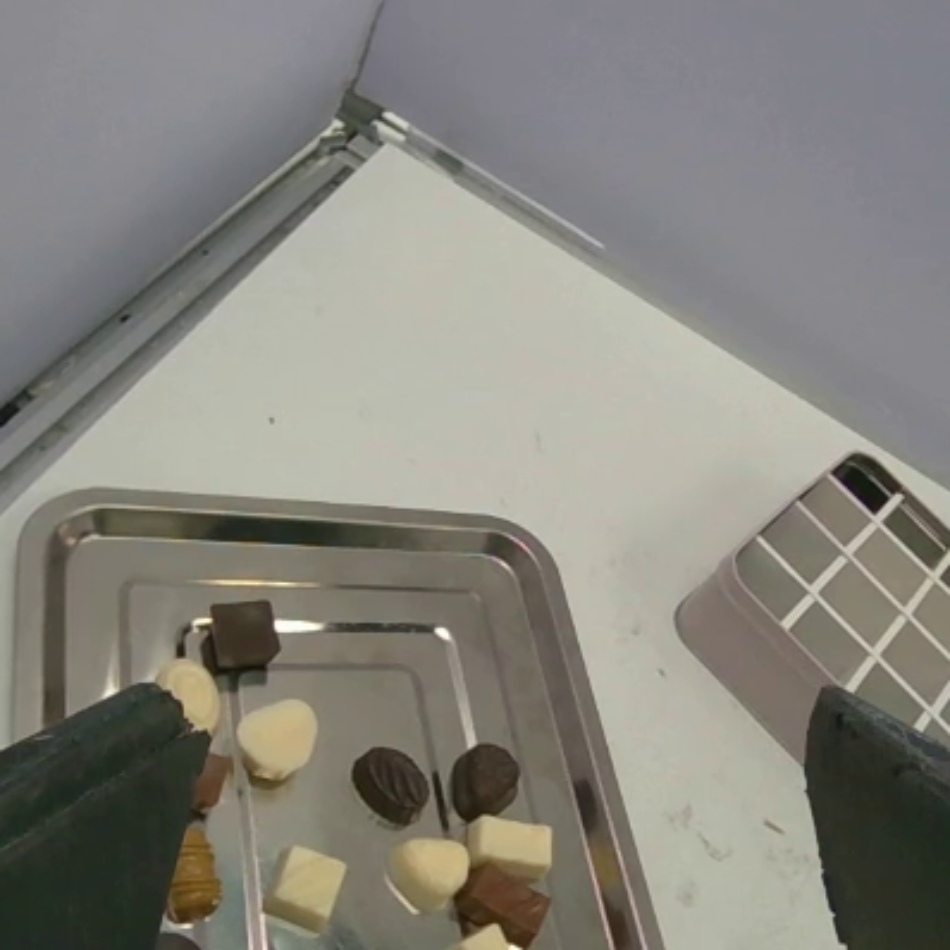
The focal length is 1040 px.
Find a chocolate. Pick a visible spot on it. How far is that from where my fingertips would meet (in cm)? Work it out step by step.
Where the fingertips would meet: pixel (488, 703), depth ~ 14.9 cm
Chocolate: pixel (428, 870), depth ~ 42.0 cm
Ahead = object depth - fingertip depth = 42.0 - 14.9 = 27.1 cm
Right of the fingertips ~ -3.4 cm
Down from the fingertips ~ 9.8 cm
Total distance = sqrt(ahead**2 + right**2 + down**2) = sqrt(27.1**2 + (-3.4)**2 + 9.8**2) = 29.0 cm
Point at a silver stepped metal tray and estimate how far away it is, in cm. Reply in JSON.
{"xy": [282, 511], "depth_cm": 50.0}
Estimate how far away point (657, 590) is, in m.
0.586
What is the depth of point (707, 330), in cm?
75.8
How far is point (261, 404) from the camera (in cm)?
54.6
